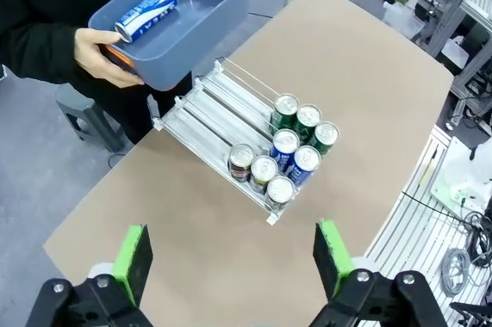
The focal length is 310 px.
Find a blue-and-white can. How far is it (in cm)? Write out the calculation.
Location: (307, 157)
Endpoints: (293, 156), (312, 173)
Apparent size = √((312 − 293)² + (173 − 156)²) = 25 px
True size ≈ 4.9 cm
Distance = focal length × true size ÷ apparent size = 310 × 4.9 ÷ 25 = 60.8 cm
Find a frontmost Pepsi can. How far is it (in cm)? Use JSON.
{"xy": [152, 9], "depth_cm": 55.9}
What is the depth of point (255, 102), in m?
0.797
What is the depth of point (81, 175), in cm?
162.8
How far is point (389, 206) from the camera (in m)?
0.687
